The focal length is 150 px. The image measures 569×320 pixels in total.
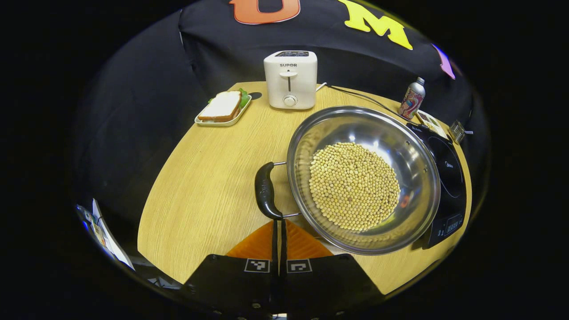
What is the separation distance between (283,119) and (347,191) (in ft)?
0.757

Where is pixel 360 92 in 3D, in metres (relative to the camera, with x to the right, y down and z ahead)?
(0.287, -0.296, 0.415)

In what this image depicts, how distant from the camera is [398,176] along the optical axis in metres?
0.204

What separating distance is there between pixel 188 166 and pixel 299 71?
1.069 feet

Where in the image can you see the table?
(200, 178)

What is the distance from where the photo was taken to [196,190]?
222 mm

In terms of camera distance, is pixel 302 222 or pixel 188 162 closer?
pixel 302 222

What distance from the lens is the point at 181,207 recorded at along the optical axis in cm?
20.1

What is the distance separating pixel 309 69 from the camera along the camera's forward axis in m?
0.232

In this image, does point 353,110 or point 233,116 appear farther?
point 233,116

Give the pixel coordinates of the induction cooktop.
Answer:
[449,178]

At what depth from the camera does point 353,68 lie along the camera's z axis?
398 mm

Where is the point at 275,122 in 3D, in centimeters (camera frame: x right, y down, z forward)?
(-1.9, -10.4, 31.7)

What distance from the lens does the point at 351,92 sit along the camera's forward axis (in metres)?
0.401

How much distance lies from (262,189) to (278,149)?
0.440ft

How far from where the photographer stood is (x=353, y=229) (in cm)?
16.9

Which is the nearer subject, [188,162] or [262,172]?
[262,172]

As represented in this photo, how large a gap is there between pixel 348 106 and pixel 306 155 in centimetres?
13.4

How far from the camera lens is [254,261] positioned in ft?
0.218
